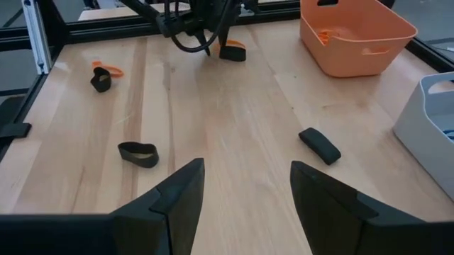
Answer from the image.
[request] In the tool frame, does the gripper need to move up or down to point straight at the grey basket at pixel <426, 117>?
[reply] down
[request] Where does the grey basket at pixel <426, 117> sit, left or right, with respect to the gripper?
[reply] right
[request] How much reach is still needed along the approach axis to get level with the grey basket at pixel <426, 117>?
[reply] about 16.1 cm
